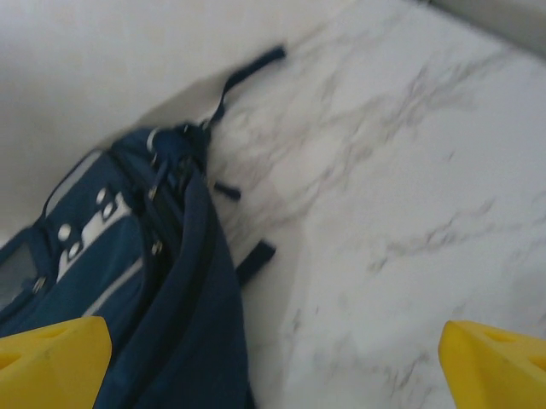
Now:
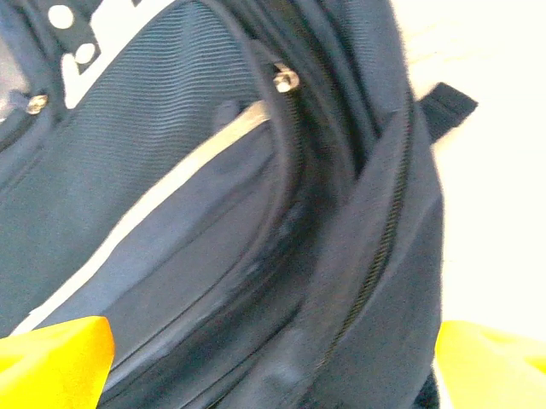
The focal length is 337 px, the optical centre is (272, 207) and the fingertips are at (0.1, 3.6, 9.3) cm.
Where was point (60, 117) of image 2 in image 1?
[50, 288]
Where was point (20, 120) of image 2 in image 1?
[25, 296]
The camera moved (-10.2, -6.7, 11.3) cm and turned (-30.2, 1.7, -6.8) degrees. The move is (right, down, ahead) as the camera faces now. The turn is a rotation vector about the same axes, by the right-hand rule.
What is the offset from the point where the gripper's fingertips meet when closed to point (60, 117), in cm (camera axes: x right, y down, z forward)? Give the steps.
Same point in image 1: (50, 288)
Lens distortion: too large to triangulate
Estimated depth ≈ 22.1 cm
Right of the camera ≈ -14.1 cm
Down from the camera ≈ -6.0 cm
Offset = (right, down, depth) - fingertips = (-14.1, -6.0, 22.1) - (0.1, 3.6, 9.3) = (-14.2, -9.6, 12.8) cm
Between the fingers? no
